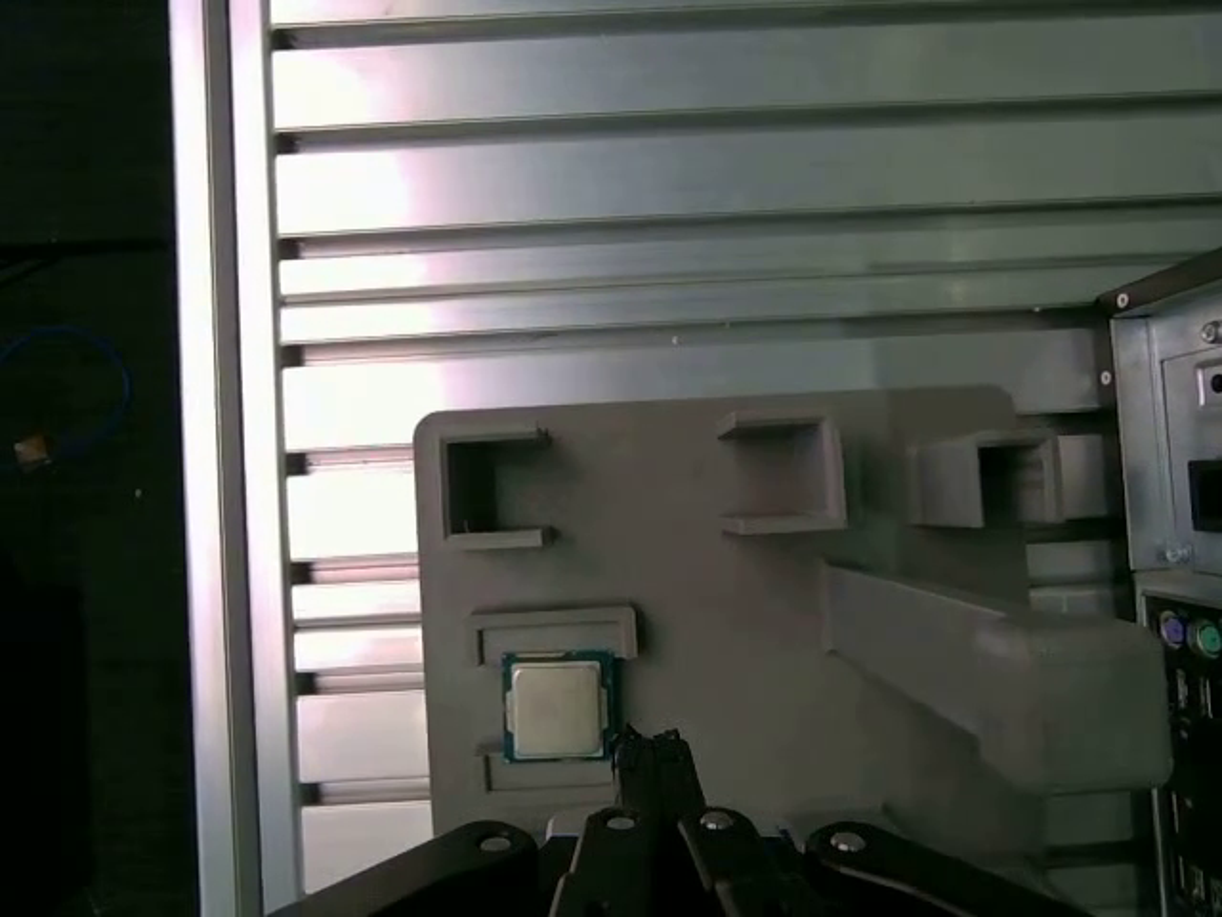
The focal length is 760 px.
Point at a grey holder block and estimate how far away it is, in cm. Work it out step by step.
Position in the image: (957, 476)
Opposite edges: (911, 484), (1060, 474)
Span in pixels = √((1060 − 911)² + (484 − 474)²) = 149 px
True span ≈ 4.7 cm
Depth = focal length × true span ÷ span in pixels = 760 × 4.7 ÷ 149 = 24.0 cm
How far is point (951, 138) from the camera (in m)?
0.283
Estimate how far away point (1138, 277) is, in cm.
28.3
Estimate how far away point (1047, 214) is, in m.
0.283
